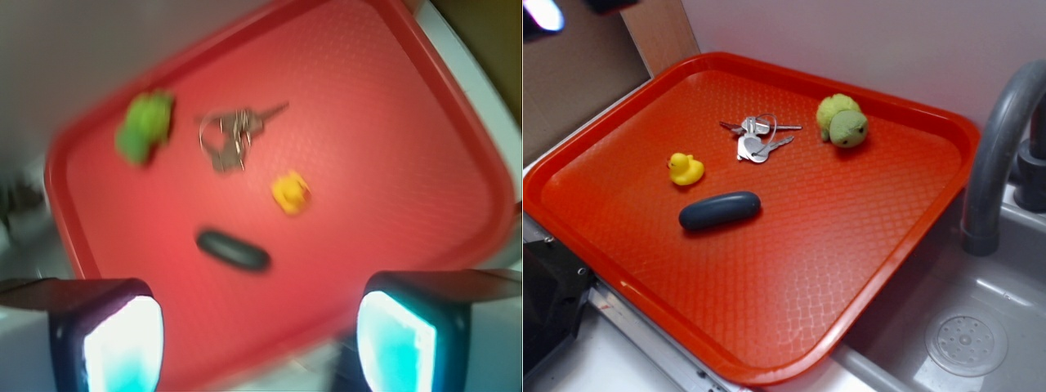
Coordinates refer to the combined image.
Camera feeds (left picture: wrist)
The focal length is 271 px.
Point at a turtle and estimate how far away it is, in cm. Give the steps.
Location: (145, 126)
Edge pixels: (130, 162), (163, 91)
Size in the image = √((163 - 130)² + (162 - 91)²) = 78 px
Physical size ≈ 8.0 cm
Distance from the camera = focal length × physical size / size in the image = 271 × 8.0 / 78 = 27.8 cm
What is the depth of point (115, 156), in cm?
28.1
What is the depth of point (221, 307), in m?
0.25
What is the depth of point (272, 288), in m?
0.25
